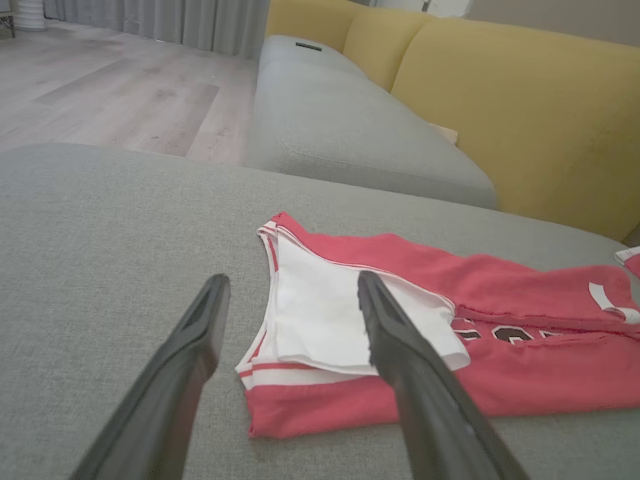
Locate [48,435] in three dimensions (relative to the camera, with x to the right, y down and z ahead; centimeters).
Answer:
(-13.9, 10.1, 14.6)

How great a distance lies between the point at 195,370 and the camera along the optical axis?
72 mm

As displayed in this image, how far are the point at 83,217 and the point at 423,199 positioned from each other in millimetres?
435

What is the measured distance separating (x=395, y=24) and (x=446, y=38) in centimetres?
61.0

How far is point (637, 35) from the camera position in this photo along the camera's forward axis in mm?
898

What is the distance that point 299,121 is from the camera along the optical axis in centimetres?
75.6

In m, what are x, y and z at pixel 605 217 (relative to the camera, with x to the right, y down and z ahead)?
(0.642, -0.052, 0.766)

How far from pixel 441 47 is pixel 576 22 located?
410 millimetres

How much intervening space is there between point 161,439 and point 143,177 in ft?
1.19

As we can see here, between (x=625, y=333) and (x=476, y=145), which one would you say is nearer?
(x=625, y=333)

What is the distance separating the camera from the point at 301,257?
0.27 m

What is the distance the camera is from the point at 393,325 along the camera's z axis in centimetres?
7.9

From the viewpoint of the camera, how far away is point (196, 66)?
2.56 metres

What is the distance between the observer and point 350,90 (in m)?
1.12

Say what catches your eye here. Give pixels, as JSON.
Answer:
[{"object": "garment", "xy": [465, 333]}]

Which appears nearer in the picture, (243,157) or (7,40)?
(243,157)

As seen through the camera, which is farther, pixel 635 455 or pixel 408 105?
pixel 408 105

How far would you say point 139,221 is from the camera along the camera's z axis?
28.6 centimetres
